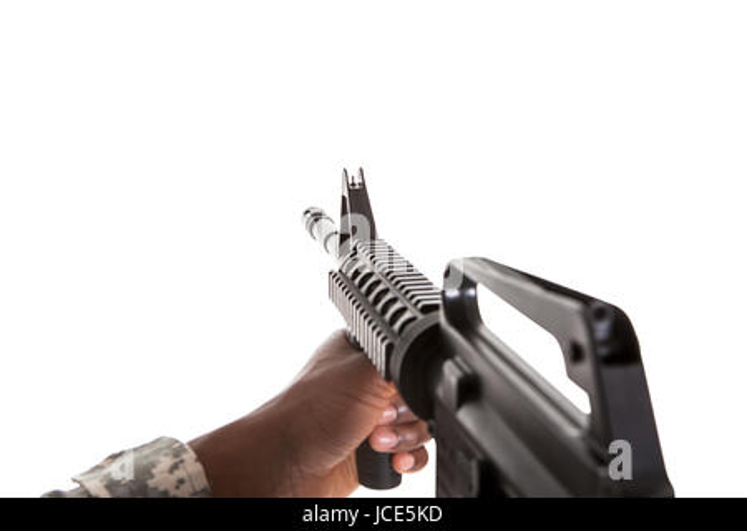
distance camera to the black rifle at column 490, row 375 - 28 inches.
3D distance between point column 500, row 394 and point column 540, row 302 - 3 inches.
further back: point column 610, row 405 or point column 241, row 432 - Point column 241, row 432.
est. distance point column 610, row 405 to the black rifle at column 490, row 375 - 5 inches.
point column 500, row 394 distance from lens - 28 inches.
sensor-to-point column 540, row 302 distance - 26 inches.
